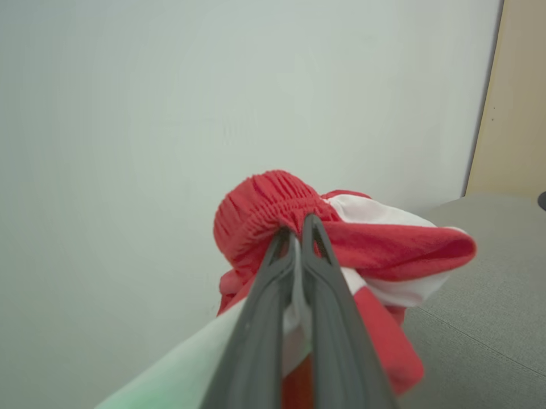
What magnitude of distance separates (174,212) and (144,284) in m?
0.140

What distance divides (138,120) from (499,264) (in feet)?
2.317

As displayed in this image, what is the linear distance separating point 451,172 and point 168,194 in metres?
1.318

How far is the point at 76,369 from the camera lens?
0.464 meters

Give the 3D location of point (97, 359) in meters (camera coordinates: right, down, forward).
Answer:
(-0.304, 0.269, 0.482)

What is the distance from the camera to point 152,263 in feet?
1.667

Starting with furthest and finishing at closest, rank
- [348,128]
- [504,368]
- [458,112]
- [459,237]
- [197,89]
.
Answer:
[458,112] → [348,128] → [197,89] → [504,368] → [459,237]

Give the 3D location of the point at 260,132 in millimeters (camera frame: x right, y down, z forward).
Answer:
(-25, -149, 590)

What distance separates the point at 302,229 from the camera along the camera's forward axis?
0.358ft

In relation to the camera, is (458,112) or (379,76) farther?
(458,112)

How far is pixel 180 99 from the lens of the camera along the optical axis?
1.578ft

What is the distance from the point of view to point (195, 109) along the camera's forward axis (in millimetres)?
500

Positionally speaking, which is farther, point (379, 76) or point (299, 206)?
point (379, 76)

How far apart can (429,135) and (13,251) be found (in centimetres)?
122.4

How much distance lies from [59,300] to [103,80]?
334 mm

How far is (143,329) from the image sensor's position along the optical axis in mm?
524

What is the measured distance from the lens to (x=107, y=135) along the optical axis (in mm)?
428

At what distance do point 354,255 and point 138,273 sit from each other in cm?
47.1

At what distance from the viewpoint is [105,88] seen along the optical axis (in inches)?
16.31

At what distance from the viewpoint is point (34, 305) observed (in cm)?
41.0

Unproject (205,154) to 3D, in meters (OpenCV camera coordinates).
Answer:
(-0.123, -0.092, 0.527)

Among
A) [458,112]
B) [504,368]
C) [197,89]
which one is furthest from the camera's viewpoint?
[458,112]

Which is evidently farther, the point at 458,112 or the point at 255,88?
the point at 458,112
